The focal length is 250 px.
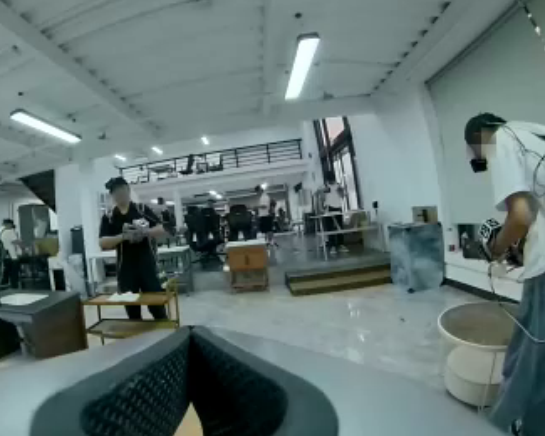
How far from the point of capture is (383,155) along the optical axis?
13.687ft

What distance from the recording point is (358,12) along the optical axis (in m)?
2.047

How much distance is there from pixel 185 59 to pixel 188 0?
788mm

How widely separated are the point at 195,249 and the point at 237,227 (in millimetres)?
868

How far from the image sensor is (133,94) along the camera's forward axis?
8.556ft

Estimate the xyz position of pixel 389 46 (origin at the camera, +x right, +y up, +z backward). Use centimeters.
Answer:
(148.5, 194.1, -266.7)

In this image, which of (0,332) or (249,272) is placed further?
(249,272)

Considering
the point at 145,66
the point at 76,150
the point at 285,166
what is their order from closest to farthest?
1. the point at 145,66
2. the point at 76,150
3. the point at 285,166

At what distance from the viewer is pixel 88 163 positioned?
370.0 centimetres

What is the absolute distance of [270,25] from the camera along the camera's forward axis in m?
1.915

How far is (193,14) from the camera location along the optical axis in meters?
1.674

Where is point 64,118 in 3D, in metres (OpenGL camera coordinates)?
(-2.770, 1.406, -2.545)

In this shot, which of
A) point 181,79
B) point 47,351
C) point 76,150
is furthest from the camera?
point 76,150

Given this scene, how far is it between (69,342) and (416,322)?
2853 mm

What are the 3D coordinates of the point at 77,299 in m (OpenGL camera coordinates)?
(-1.289, -0.593, -1.357)

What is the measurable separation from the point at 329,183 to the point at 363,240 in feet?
4.264

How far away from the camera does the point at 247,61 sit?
2.559 metres

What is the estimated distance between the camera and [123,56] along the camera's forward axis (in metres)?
1.887

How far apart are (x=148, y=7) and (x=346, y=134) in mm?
4380

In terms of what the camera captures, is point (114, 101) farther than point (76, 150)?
No

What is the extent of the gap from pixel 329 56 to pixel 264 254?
2702mm

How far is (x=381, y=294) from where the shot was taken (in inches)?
124.60

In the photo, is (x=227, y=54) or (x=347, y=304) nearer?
(x=227, y=54)
